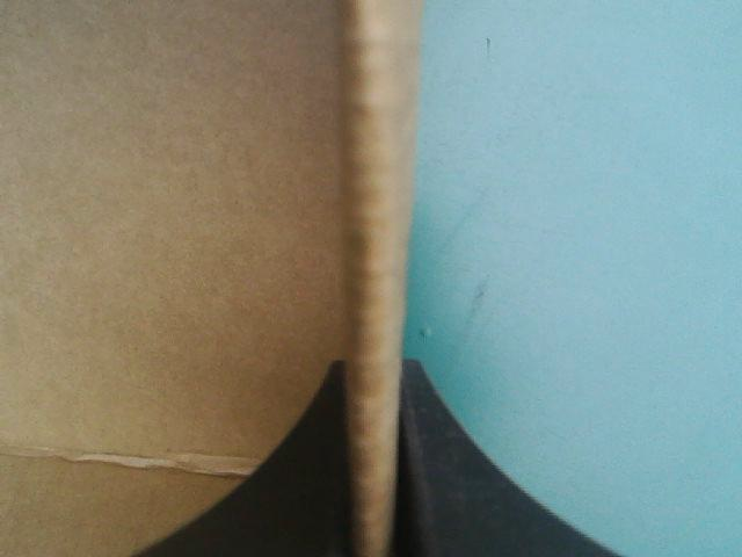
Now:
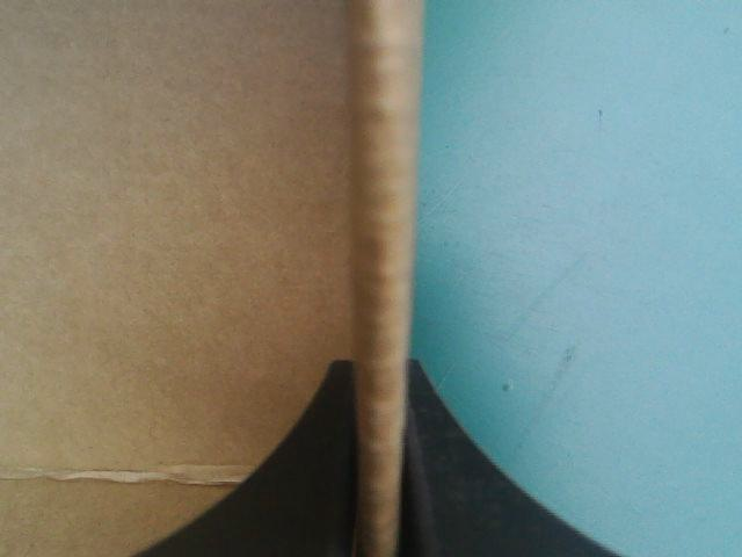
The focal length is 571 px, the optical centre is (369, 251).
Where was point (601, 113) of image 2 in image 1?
[488, 41]
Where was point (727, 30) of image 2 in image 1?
out of view
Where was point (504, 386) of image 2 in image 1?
[422, 331]
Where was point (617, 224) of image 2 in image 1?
[514, 155]
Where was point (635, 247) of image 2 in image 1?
[534, 176]
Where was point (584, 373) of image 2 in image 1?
[497, 307]
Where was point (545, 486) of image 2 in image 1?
[470, 422]
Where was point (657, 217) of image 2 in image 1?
[553, 143]
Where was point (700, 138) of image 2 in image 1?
[587, 58]
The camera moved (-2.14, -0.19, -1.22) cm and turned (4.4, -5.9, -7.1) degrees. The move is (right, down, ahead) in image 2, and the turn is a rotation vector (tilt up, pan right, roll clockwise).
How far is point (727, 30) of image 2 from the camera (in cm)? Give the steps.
Match in image 1: out of view, so can't triangulate
Depth: about 33.5 cm
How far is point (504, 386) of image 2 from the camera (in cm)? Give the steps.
Match in image 1: (422, 331)
Lens distortion: small
Corrected for the turn = (422, 331) rotated by (-4.4, 5.9, 7.1) degrees = (470, 388)
Shift in x = 470 - 504 = -34 px
Pixels from centre = 470 - 369 = 101 px
Depth = (focal length * move right - pixels from centre * move ahead) / shift = (571 * (-2.14) - 101 * (-1.22)) / (-34) = (-1221.94 - (-123.22)) / (-34) = -1098.72 / (-34) = 32.3 cm
